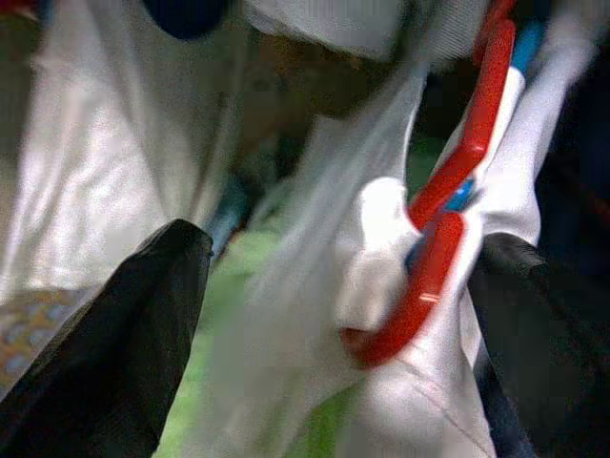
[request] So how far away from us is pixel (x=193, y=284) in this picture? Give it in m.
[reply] 0.090m
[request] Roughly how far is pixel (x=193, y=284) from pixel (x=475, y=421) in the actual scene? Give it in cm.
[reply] 7.2cm
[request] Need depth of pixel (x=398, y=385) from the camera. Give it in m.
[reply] 0.088m
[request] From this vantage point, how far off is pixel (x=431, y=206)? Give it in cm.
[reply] 9.1cm
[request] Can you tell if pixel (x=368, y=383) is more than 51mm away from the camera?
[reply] yes
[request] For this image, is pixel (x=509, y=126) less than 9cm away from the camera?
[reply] no
